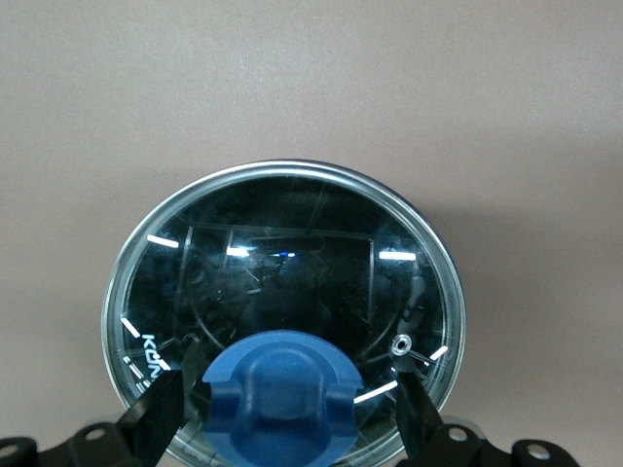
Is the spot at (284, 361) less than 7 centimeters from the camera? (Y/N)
N.
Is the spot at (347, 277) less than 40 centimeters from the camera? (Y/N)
Y.
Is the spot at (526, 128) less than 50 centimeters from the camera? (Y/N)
Y.
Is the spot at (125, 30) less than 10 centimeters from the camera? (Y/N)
N.
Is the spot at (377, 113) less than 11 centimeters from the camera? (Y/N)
N.
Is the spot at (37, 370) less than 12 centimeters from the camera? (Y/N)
N.
